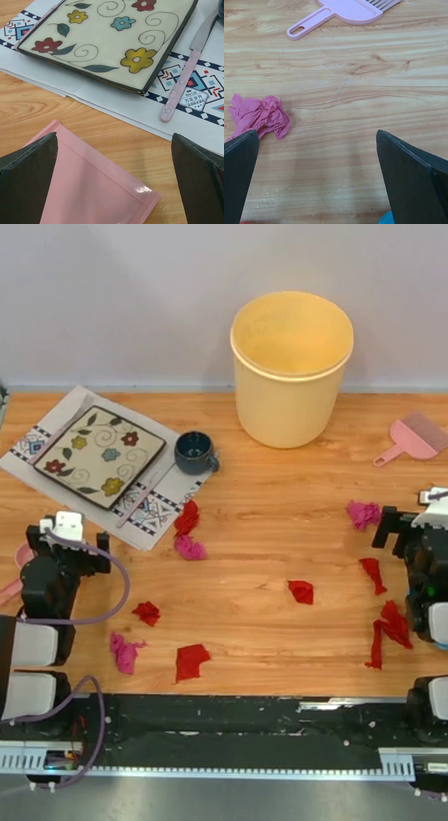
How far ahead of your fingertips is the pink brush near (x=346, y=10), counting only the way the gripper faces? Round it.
9 in.
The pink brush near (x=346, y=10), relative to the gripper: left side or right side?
Right.
